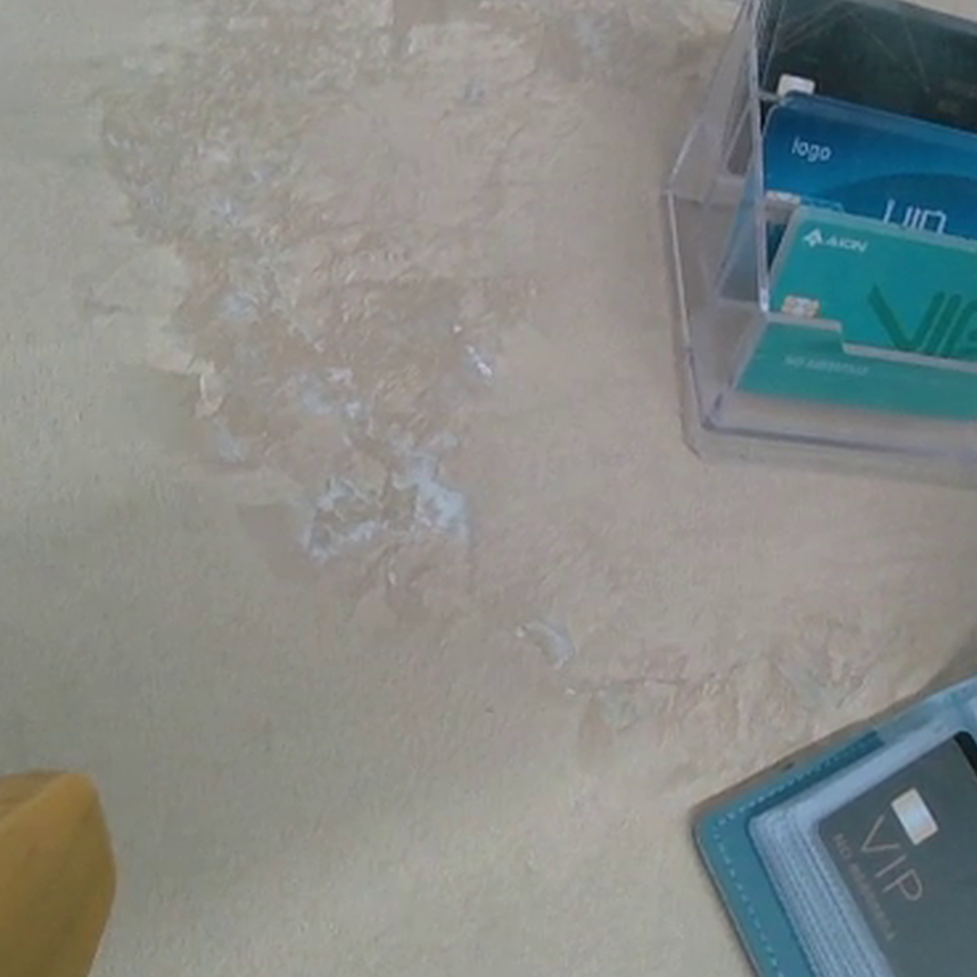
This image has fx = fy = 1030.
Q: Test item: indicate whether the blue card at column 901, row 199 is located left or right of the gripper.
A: right
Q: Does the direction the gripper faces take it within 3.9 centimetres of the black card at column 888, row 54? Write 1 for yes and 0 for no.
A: 0
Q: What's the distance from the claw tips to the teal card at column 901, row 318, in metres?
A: approx. 0.230 metres
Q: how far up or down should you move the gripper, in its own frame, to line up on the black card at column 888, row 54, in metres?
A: up by 0.039 metres
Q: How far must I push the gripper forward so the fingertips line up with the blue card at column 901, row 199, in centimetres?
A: approx. 22.8 centimetres
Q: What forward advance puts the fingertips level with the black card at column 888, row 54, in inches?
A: approx. 9.8 inches
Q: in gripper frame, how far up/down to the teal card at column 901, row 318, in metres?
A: down by 0.029 metres
